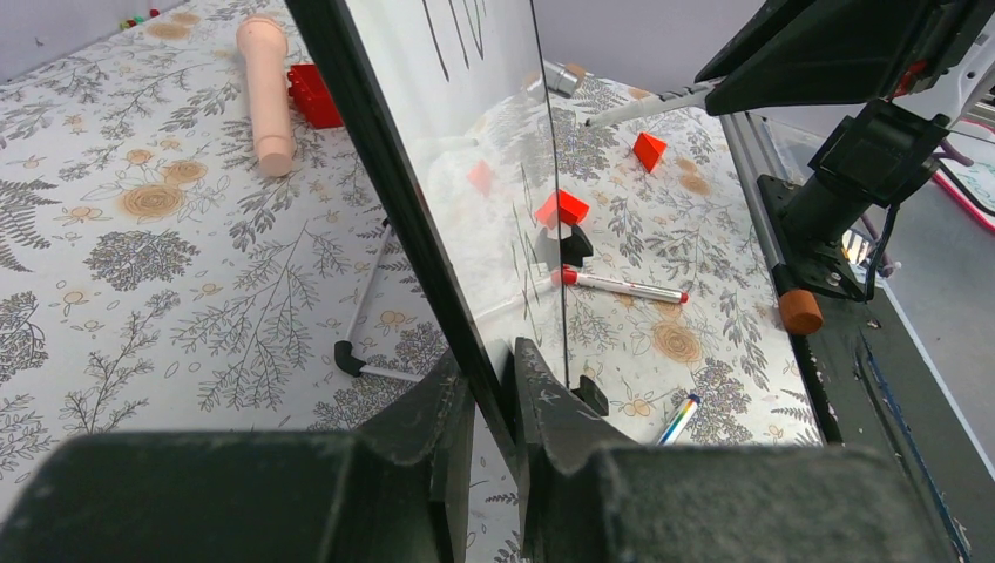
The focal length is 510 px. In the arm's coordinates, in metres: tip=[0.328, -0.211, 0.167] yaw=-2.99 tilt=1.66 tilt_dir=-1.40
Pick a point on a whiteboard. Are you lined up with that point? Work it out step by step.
Whiteboard: pixel (451, 47)
Where the gripper would land if it went straight down: (492, 350)
Gap right in the image ~ -0.024 m
Gap up in the image ~ 0.021 m
Image right, in the arm's axes = (cos(yaw), sin(yaw)) = (cos(-2.99), sin(-2.99)) = (-0.989, -0.151)
Image up, in the arm's axes = (-sin(yaw), cos(yaw)) = (0.151, -0.989)
Move = gap right * image right + gap up * image up = -0.024 * (-0.989, -0.151) + 0.021 * (0.151, -0.989) = (0.027, -0.017) m
New position = tip + move = (0.328, -0.211) + (0.027, -0.017) = (0.355, -0.228) m
Length of the move = sqrt(0.027**2 + (-0.017)**2) = 0.032 m
Lined up (within 0.02 m)? 0.032 >= 0.02, so no
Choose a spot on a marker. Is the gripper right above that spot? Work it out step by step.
Marker: pixel (685, 411)
Where the gripper would land if it went straight down: (492, 350)
Gap right in the image ~ 0.163 m
Gap up in the image ~ 0.090 m (as if seen from straight overhead; perspective puts the point's pixel below the landing spot)
Image right, in the arm's axes = (cos(yaw), sin(yaw)) = (cos(-2.99), sin(-2.99)) = (-0.989, -0.151)
Image up, in the arm's axes = (-sin(yaw), cos(yaw)) = (0.151, -0.989)
Move = gap right * image right + gap up * image up = 0.163 * (-0.989, -0.151) + 0.090 * (0.151, -0.989) = (-0.148, -0.114) m
New position = tip + move = (0.328, -0.211) + (-0.148, -0.114) = (0.180, -0.325) m
Length of the move = sqrt((-0.148)**2 + (-0.114)**2) = 0.187 m
Lined up (within 0.02 m)? 0.187 >= 0.02, so no
